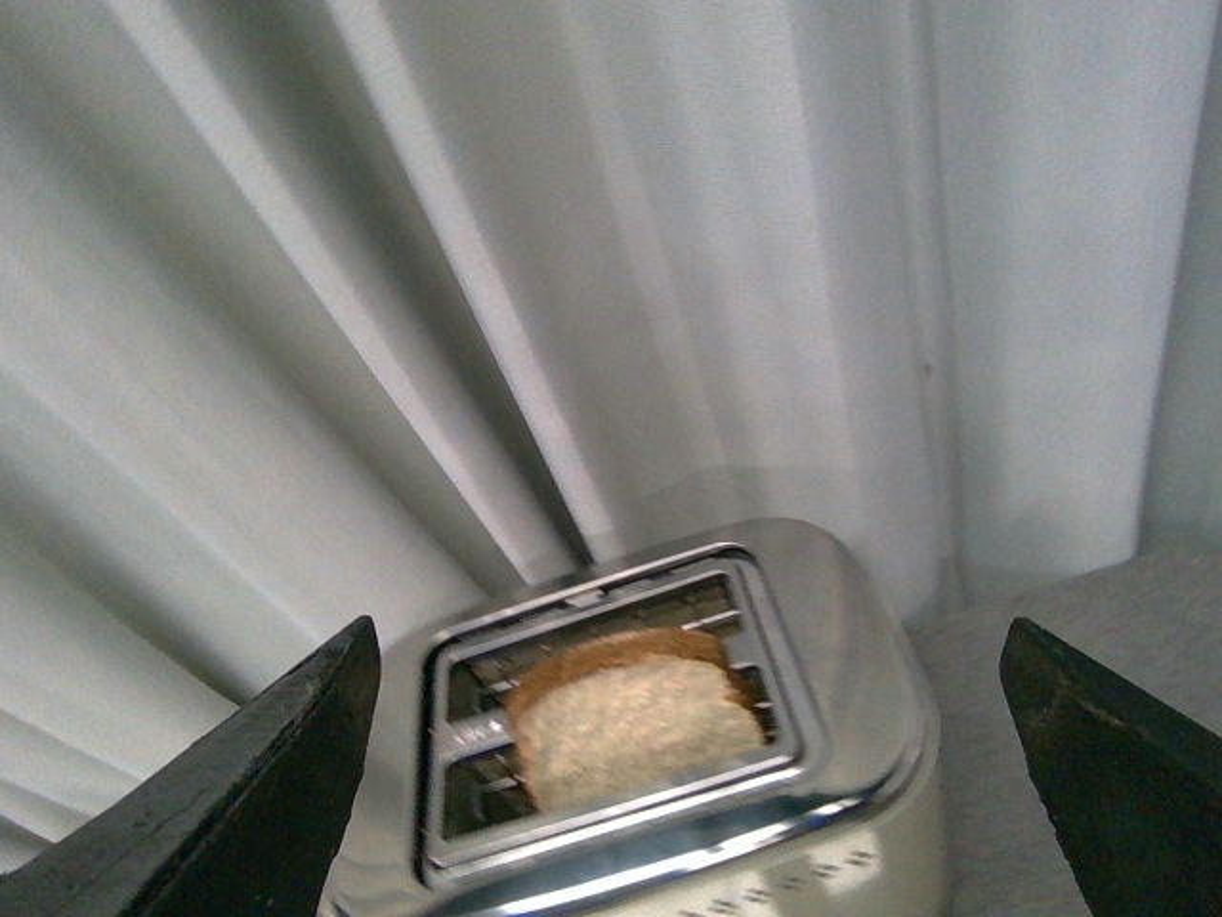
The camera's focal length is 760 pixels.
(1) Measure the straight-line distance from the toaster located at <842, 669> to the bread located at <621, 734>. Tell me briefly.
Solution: roughly 3.5 inches
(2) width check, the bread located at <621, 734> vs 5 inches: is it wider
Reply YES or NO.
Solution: NO
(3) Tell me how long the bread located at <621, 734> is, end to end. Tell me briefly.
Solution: 3.8 inches or so.
